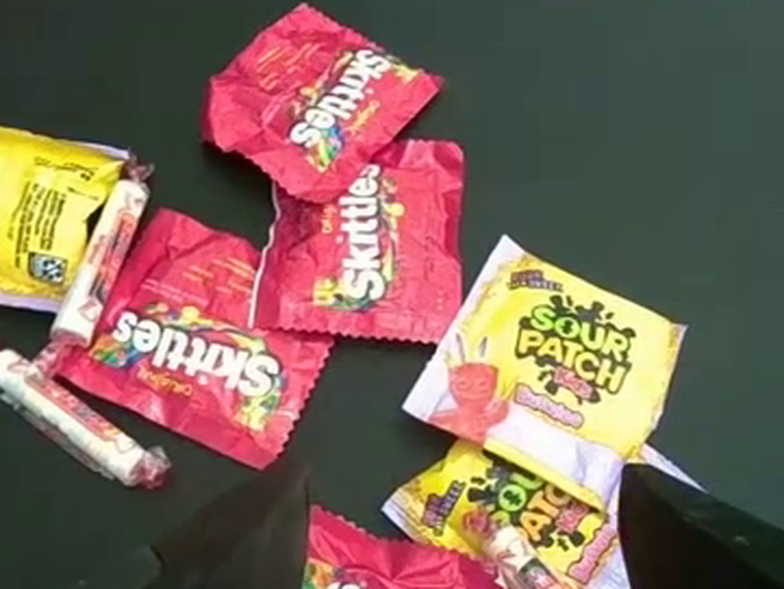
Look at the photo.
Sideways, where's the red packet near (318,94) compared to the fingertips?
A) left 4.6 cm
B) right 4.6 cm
A
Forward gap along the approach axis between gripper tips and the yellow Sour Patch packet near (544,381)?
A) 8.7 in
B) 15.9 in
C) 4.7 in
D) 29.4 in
C
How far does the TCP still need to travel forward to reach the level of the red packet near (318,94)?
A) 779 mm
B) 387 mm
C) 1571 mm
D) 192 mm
D
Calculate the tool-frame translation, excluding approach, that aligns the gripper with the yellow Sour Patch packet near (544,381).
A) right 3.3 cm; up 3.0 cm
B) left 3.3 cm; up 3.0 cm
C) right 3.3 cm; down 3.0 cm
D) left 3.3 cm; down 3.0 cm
C
